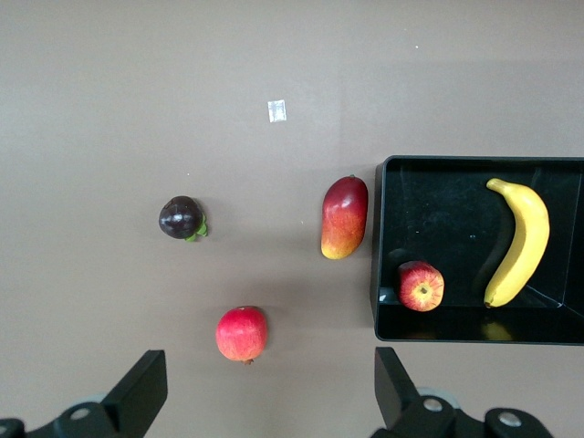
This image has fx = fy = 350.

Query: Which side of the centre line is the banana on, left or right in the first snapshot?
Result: right
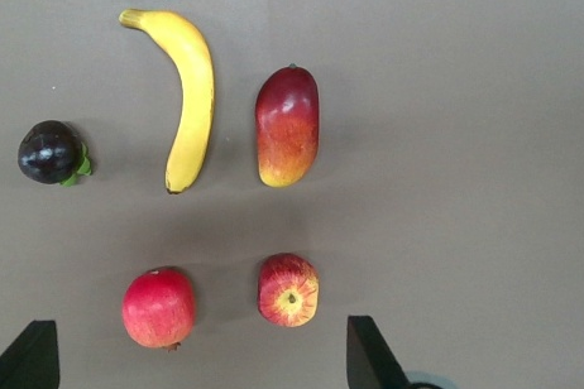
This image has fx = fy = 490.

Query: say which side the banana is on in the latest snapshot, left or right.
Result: left
